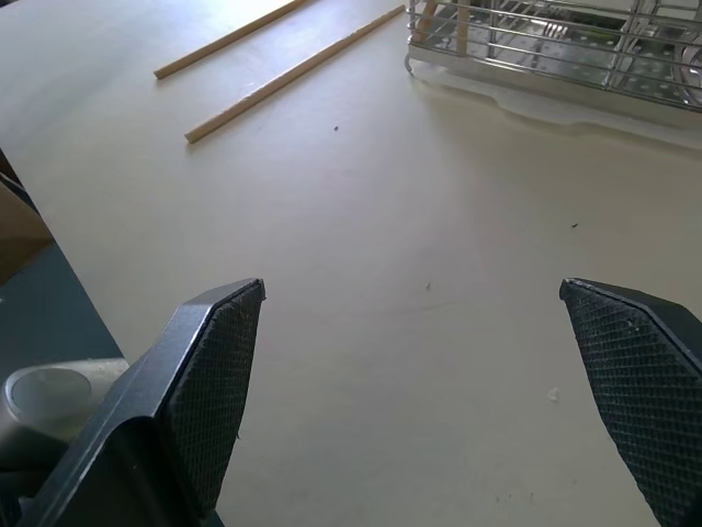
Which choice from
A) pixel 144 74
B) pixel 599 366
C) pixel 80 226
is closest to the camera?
pixel 599 366

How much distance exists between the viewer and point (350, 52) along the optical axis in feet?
1.187

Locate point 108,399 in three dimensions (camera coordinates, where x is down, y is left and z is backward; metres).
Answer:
(0.019, 0.033, -0.060)

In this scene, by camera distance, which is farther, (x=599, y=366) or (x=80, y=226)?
(x=80, y=226)

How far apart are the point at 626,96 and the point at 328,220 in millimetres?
182

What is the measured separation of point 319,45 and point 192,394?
37.5 cm

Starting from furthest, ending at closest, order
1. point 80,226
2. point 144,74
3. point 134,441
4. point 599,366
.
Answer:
point 144,74 > point 80,226 > point 599,366 > point 134,441

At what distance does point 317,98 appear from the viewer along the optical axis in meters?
0.328

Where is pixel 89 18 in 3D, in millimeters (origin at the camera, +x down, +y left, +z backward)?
(-285, 299, -498)

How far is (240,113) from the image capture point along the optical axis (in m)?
0.332

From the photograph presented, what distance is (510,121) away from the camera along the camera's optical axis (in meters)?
0.285

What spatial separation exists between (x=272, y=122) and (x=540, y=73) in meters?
0.182

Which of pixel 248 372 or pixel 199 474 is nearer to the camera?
pixel 199 474

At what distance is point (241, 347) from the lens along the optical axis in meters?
0.086

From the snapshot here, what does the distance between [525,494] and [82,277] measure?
0.259m

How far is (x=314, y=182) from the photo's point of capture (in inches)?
10.77

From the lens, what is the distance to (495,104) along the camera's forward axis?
0.297 meters

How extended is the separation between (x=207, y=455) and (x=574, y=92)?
27.5 cm

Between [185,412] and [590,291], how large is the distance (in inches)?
3.21

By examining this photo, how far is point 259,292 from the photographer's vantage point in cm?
10.0

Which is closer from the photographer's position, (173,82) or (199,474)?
(199,474)

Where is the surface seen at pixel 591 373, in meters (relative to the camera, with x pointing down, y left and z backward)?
(0.023, -0.052, -0.090)

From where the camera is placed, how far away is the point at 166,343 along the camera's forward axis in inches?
2.74
